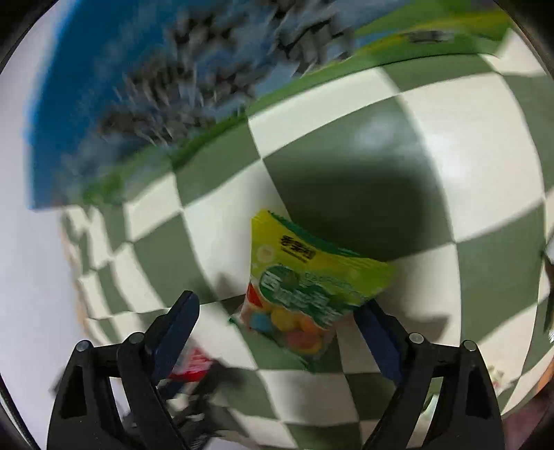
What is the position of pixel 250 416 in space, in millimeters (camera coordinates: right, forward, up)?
(-30, 186, -217)

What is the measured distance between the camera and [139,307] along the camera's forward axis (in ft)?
0.689

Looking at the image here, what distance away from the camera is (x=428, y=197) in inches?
3.45

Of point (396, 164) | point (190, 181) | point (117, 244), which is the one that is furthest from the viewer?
point (117, 244)

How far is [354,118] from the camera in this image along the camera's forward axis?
0.095m

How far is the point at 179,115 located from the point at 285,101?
0.202 feet

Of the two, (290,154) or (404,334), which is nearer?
(404,334)

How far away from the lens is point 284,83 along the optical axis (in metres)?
0.096

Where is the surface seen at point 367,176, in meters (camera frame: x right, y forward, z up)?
(0.048, 0.100, 0.031)

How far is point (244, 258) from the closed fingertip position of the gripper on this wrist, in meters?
0.032

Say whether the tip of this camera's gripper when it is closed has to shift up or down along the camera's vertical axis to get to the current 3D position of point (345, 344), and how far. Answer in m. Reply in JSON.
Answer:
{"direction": "down", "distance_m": 0.037}

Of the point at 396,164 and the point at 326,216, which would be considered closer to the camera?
the point at 396,164

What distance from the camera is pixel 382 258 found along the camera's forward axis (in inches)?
4.15

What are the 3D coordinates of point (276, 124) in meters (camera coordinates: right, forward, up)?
(0.001, 0.113, 0.065)

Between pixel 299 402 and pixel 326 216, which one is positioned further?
pixel 299 402

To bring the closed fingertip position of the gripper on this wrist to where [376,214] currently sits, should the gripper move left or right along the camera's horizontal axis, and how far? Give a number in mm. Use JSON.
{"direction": "right", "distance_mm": 52}

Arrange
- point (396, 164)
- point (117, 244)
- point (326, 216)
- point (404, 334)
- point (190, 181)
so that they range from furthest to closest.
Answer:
point (117, 244), point (190, 181), point (326, 216), point (396, 164), point (404, 334)

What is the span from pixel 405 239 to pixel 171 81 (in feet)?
0.453

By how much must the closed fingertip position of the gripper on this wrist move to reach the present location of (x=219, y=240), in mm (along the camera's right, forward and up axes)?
(-40, 16, 33)

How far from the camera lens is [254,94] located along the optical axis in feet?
0.327

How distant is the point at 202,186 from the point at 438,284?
16.4cm

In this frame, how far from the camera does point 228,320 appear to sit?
158 millimetres

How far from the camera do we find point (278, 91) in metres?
0.101

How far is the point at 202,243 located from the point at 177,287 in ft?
0.183

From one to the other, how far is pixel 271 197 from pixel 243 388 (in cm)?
18.5

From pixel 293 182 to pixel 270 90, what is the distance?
0.055 m

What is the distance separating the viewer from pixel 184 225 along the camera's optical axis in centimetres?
15.5
